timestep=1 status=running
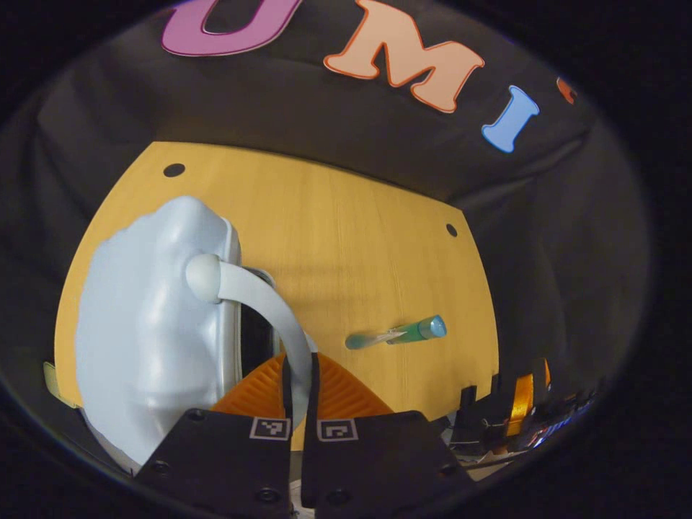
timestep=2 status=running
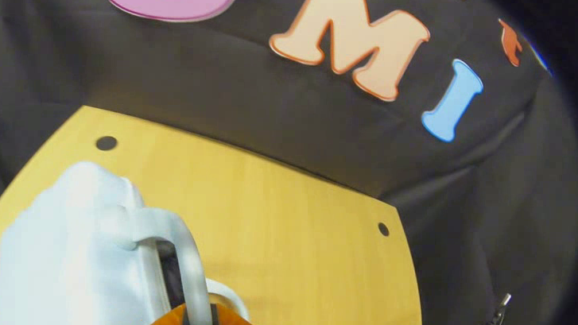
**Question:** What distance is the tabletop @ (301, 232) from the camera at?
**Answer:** 22.6 in

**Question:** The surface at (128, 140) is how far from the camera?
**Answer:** 20.5 in

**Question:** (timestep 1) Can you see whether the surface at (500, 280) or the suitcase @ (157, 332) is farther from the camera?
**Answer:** The surface at (500, 280)

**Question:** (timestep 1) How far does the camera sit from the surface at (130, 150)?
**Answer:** 15.3 in

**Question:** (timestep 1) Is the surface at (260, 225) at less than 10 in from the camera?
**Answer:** No

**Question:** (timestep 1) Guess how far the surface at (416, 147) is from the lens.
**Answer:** 21.3 in

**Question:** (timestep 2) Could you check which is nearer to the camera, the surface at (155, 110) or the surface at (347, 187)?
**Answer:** The surface at (155, 110)

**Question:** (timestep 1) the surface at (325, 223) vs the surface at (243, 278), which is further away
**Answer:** The surface at (325, 223)

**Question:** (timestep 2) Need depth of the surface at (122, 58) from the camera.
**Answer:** 17.3 in

